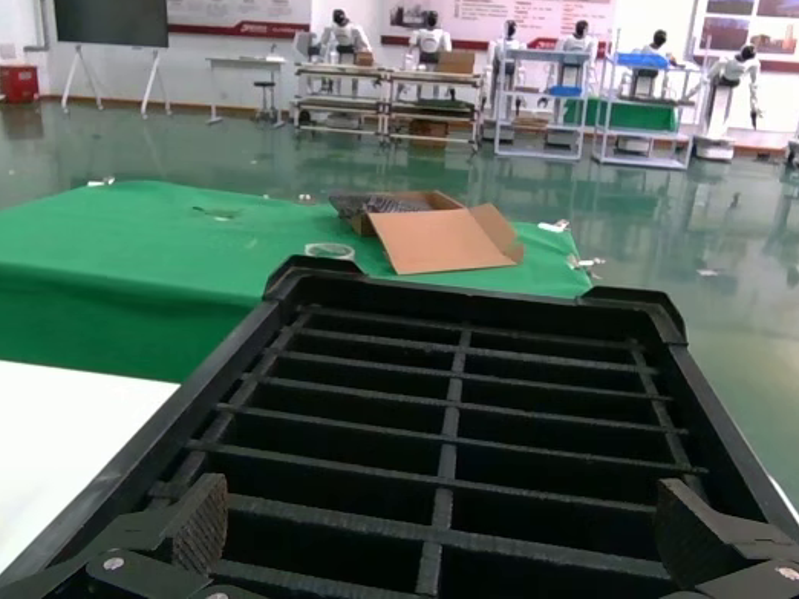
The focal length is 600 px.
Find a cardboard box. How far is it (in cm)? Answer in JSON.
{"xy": [459, 238], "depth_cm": 118.1}
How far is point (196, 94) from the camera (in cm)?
718.7
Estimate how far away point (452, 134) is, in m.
6.660
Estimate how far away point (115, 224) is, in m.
1.221
